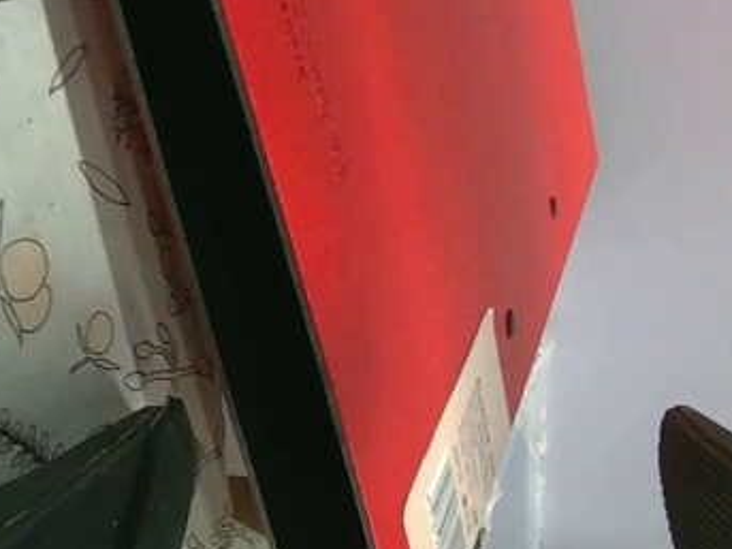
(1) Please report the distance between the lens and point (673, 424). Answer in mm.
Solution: 136
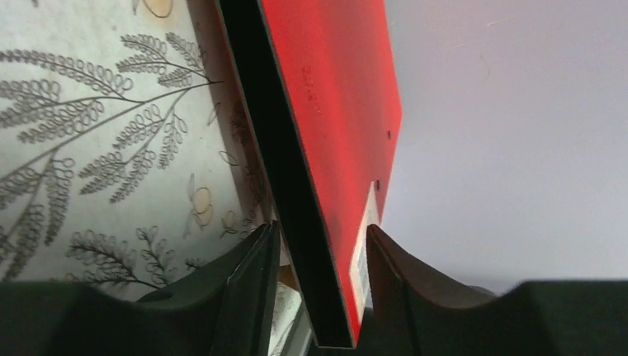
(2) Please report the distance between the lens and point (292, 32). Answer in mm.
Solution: 121
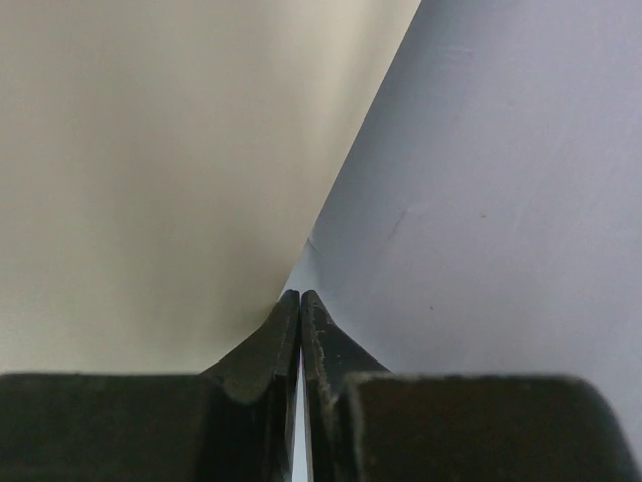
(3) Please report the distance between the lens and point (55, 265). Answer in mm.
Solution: 97
